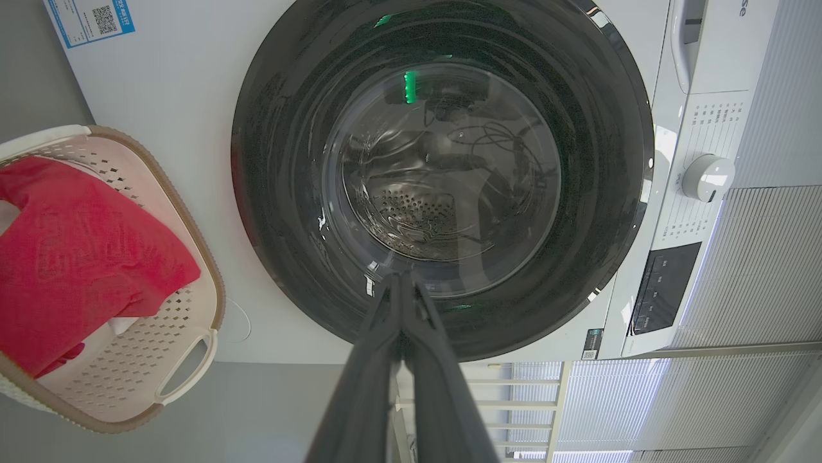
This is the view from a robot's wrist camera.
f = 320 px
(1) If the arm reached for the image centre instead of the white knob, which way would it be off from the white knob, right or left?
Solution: Left
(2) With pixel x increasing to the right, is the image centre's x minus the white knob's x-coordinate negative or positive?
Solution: Negative
